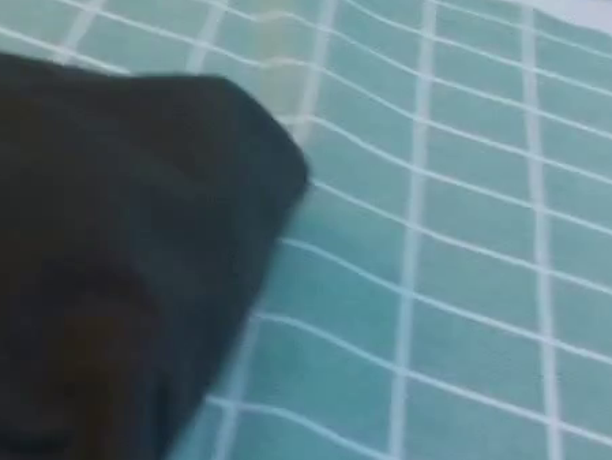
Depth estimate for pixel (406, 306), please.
406 mm.
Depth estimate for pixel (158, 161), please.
322 mm.
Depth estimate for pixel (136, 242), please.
294 mm.
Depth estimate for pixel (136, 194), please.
305 mm.
